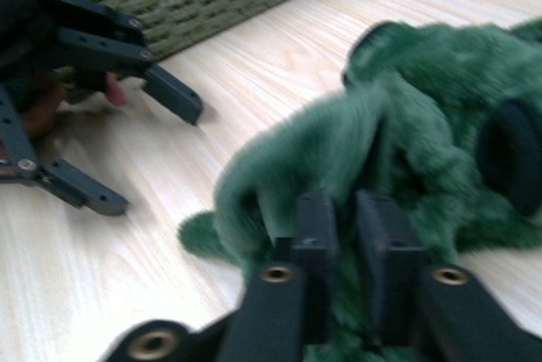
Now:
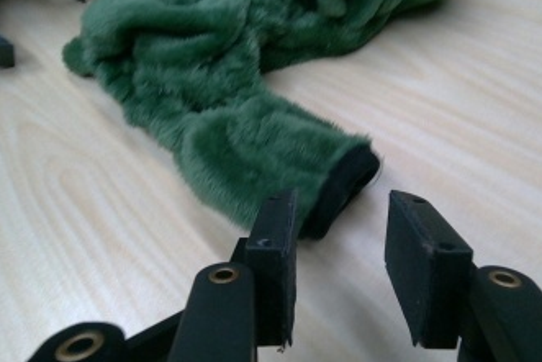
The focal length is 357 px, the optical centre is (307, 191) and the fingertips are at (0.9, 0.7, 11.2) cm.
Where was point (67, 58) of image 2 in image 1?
[187, 240]
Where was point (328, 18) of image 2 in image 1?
[517, 210]
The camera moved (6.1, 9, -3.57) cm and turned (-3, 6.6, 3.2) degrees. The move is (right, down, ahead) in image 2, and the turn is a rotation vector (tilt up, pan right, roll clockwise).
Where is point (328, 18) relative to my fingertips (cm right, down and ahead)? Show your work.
Same point in image 1: (517, 210)
Lens distortion: small
Without the rotation = (517, 210) rotated by (3, -6.6, -3.2) degrees = (465, 181)
Parallax in y = 181 - 18 = 163 px
Pixels from centre = 181 - 191 = -10 px
Depth = (focal length * move down - pixels from centre * move ahead) / parallax = (357 * 9 - (-10) * (-3.57)) / 163 = (3213 - 35.7) / 163 = 3177.3 / 163 = 19.5 cm
Right of the camera = (x - centre x) * depth / focal length = (328 - 307) * 19.5 / 357 = 1.1 cm
Down from the camera = (y - centre y) * depth / focal length = (18 - 191) * 19.5 / 357 = -9.4 cm
From the fingertips = (right, down, depth) - fingertips = (1.1, -9.4, 19.5) - (0.9, 0.7, 11.2) = (0.2, -10.1, 8.3) cm
Is that point where the fingertips would close? no
